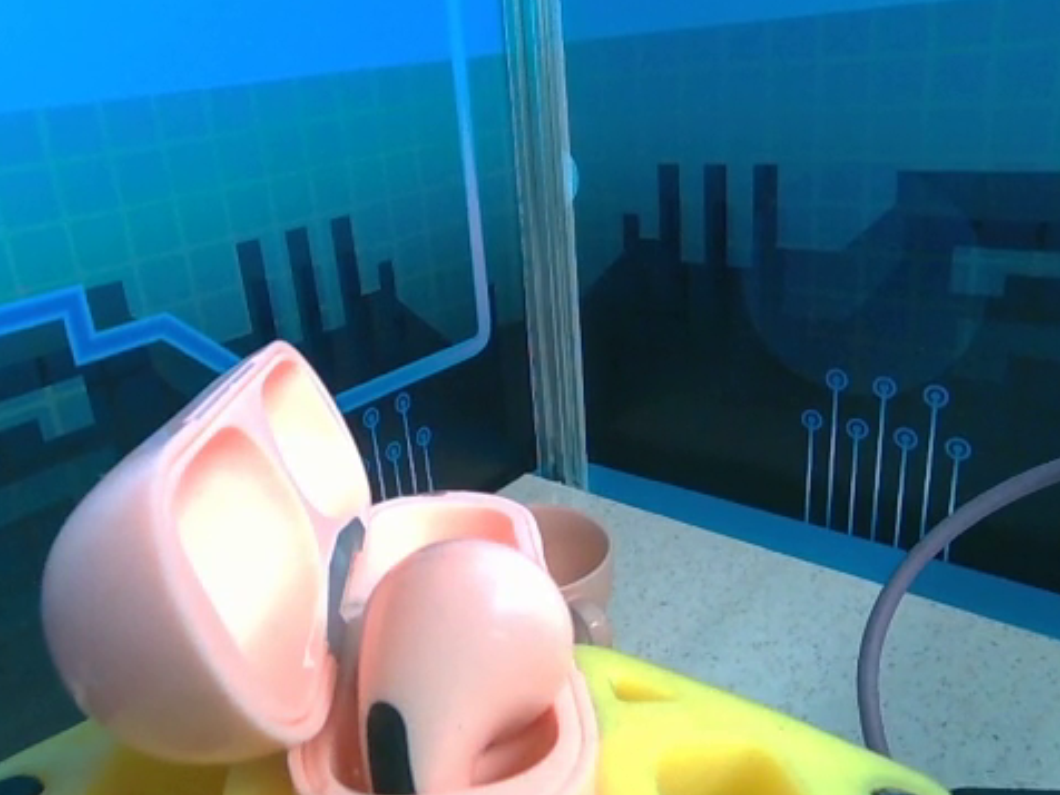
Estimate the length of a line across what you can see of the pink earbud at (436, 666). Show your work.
Real size ≈ 1.6 cm
Opposite edges: (359, 666), (571, 666)
Apparent size = 571 − 359 = 212 px
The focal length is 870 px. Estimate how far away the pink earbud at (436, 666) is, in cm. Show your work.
Depth = focal length × real size / apparent size = 870 × 1.6 / 212 = 6.6 cm
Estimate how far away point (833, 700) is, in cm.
53.9
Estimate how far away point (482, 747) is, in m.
0.062
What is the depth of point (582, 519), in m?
0.630
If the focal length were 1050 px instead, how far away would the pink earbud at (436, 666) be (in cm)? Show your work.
Depth = focal length × real size / apparent size = 1050 × 1.6 / 212 = 7.9 cm
